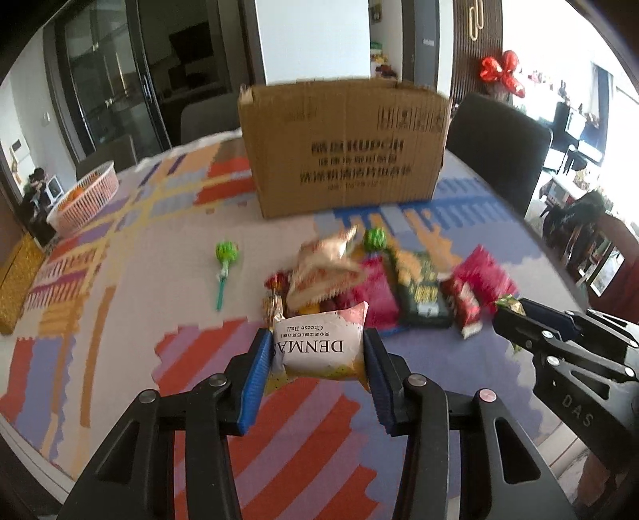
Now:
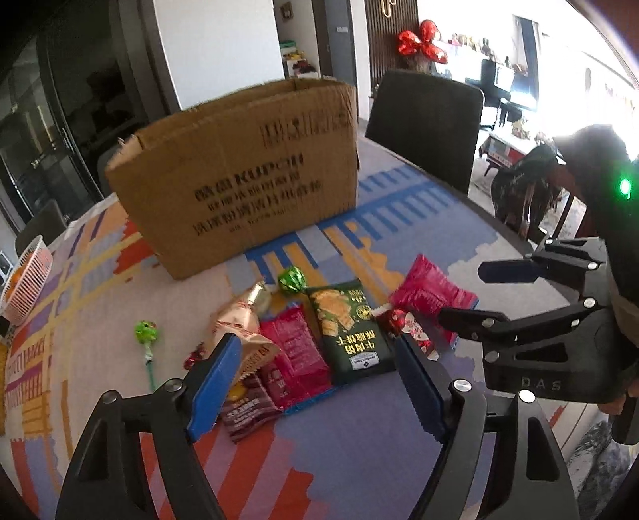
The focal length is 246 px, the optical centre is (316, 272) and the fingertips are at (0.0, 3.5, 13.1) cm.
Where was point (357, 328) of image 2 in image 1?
[425, 284]
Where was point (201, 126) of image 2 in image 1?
[333, 91]
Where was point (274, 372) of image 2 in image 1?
[351, 301]
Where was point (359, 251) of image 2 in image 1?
[430, 233]
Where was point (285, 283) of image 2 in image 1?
[371, 238]
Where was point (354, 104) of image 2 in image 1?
[449, 114]
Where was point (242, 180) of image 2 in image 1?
[353, 147]
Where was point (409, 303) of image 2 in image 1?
[467, 277]
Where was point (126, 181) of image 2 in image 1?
[256, 118]
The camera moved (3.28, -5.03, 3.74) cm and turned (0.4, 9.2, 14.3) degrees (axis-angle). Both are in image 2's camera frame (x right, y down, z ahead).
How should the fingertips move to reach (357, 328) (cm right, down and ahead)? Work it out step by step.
Same point in image 1: (425, 284)
Lens distortion: small
Without the rotation = (425, 284) rotated by (-0.4, -9.2, -14.3) degrees = (381, 264)
Shift in y = 264 − 328 = -64 px
Pixels from centre = 264 − 272 = -8 px
Depth = (focal length × move down − pixels from centre × move ahead) / shift = (246 × (-5.03) − (-8) × 3.74) / (-64) = (-1237.38 − (-29.92)) / (-64) = -1207.46 / (-64) = 18.9 cm
Right of the camera ≈ 3.3 cm
Down from the camera ≈ 4.5 cm
From the fingertips = (right, down, depth) − fingertips = (3.3, 4.5, 18.9) − (0.0, 3.5, 13.1) = (3.3, 1.0, 5.8) cm
If I closed now, would that point be between the fingertips? no
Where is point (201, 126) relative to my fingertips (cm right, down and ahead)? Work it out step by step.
Same point in image 1: (333, 91)
Lens distortion: too large to triangulate
Depth by eye ≈ 14.8 cm
Right of the camera ≈ -8.8 cm
Down from the camera ≈ -11.1 cm
From the fingertips = (right, down, depth) − fingertips = (-8.8, -11.1, 14.8) − (0.0, 3.5, 13.1) = (-8.8, -14.6, 1.7) cm
If I closed now, would that point be between the fingertips? no
